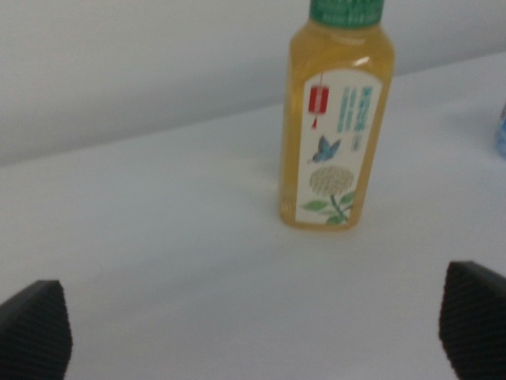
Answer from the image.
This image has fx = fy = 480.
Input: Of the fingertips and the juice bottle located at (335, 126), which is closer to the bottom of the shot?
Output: the fingertips
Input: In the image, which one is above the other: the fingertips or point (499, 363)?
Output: the fingertips
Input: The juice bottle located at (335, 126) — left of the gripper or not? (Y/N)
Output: N
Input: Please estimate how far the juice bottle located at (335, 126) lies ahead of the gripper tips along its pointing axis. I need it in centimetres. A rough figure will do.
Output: 18 centimetres
